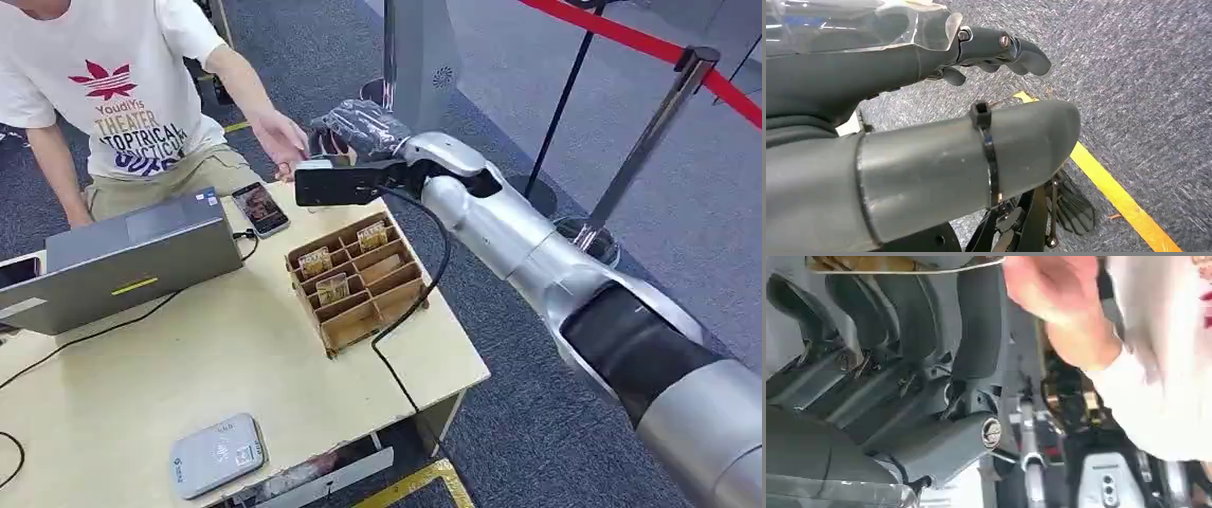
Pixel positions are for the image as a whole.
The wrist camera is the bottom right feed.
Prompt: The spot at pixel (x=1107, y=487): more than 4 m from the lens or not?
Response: no

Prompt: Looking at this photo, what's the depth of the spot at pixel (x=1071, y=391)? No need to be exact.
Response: ~2.0 m

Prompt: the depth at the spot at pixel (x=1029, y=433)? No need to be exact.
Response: ~2.0 m

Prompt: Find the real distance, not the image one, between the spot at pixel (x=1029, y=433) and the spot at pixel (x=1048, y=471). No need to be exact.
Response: ~0.2 m

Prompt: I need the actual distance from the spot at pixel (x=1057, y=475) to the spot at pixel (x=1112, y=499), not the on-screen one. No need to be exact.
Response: ~0.3 m

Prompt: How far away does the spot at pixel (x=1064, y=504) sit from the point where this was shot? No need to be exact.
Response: ~2.0 m

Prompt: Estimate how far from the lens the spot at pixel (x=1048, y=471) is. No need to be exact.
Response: ~2.0 m

